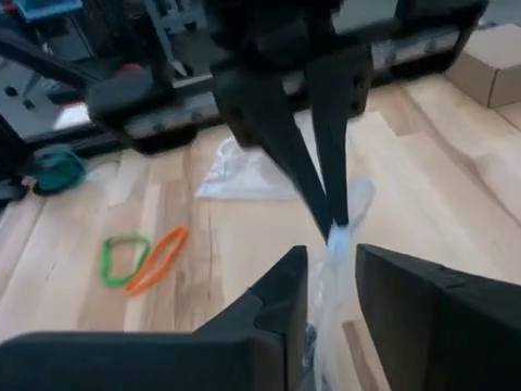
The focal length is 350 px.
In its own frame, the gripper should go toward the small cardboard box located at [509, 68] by 0.24 m to the right and 0.05 m up.
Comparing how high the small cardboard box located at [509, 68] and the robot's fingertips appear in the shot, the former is higher.
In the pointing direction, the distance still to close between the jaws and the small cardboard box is 0.34 m.
